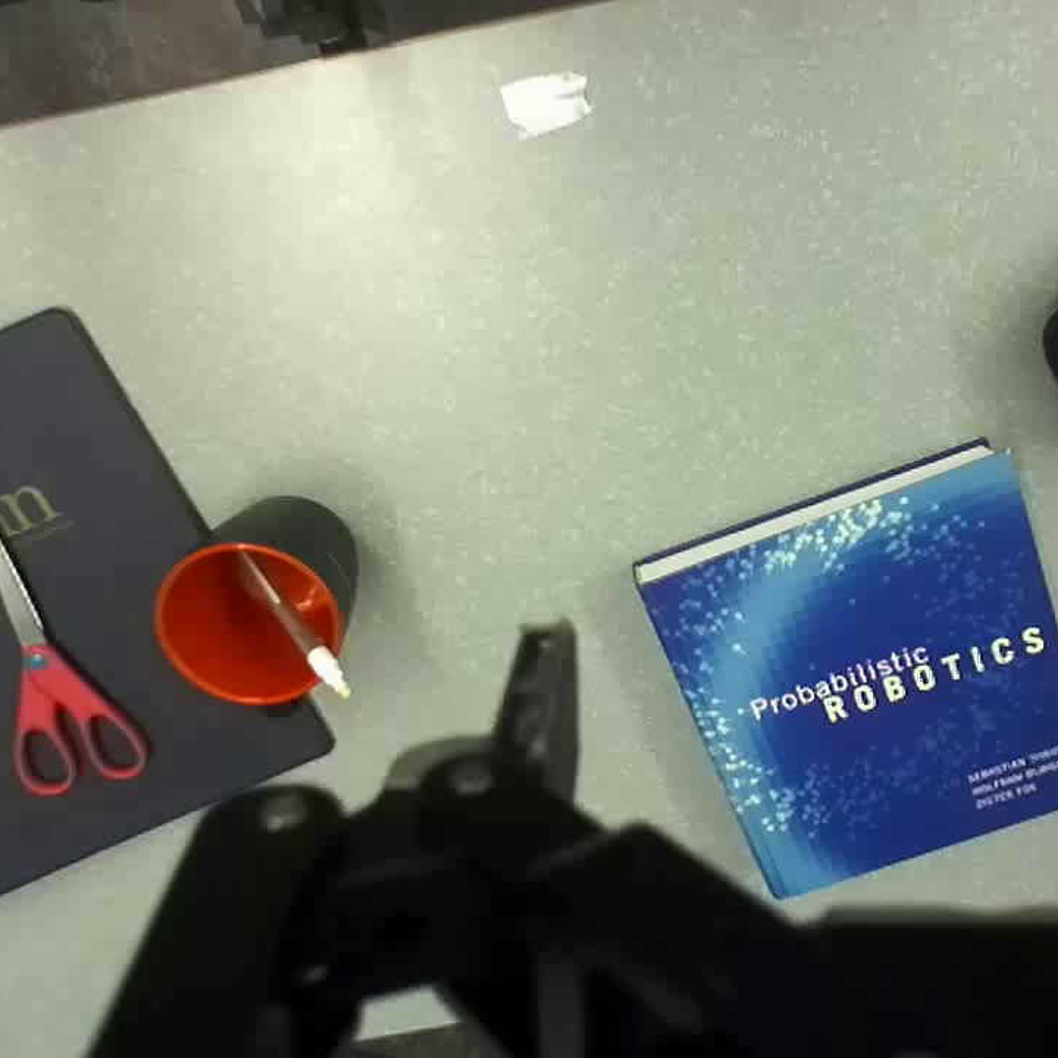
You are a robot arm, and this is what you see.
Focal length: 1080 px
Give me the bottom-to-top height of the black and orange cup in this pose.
90 millimetres

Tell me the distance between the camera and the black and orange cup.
572 millimetres

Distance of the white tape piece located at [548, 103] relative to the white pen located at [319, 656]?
291 millimetres

